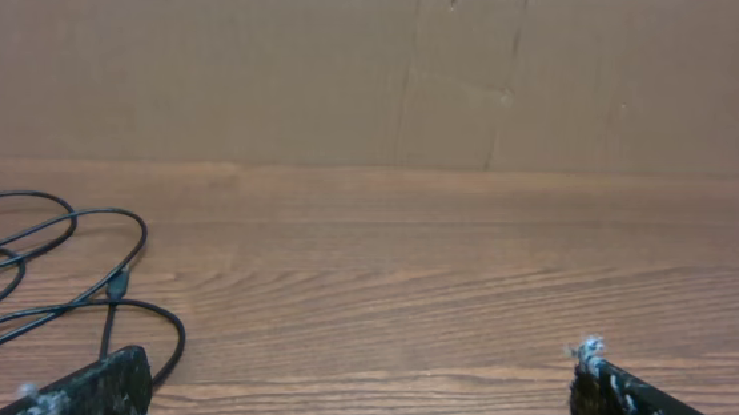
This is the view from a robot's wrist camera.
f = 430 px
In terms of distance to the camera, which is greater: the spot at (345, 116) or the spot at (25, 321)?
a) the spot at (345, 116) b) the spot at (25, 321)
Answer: a) the spot at (345, 116)
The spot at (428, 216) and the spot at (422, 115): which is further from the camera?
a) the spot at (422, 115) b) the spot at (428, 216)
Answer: a) the spot at (422, 115)
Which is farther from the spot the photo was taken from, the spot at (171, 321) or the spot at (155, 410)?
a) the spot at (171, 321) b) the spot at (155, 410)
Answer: a) the spot at (171, 321)
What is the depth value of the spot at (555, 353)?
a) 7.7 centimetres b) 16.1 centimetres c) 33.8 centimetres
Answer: c) 33.8 centimetres
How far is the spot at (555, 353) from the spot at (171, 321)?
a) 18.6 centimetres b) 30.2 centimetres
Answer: b) 30.2 centimetres
